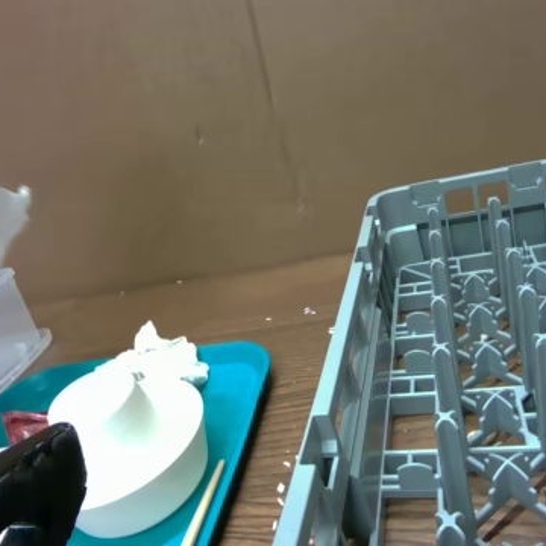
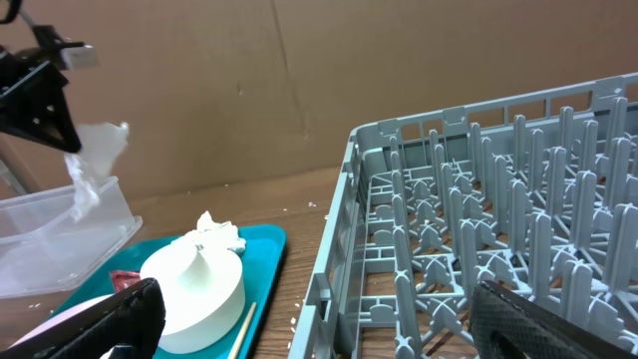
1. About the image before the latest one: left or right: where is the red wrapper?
left
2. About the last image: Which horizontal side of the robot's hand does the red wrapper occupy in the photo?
left
